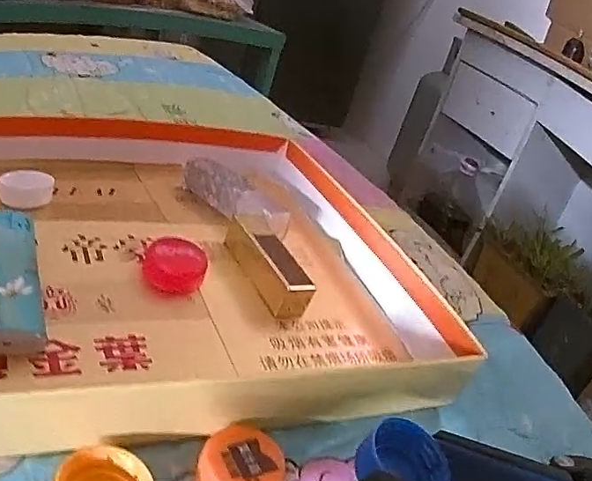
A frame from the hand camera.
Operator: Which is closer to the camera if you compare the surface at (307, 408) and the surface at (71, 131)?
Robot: The surface at (307, 408)
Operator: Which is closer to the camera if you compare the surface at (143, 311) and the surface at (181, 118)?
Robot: The surface at (143, 311)
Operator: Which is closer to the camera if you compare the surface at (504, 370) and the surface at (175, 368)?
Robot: The surface at (175, 368)
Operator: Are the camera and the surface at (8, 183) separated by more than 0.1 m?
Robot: Yes
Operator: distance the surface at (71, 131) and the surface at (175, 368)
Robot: 0.193 m
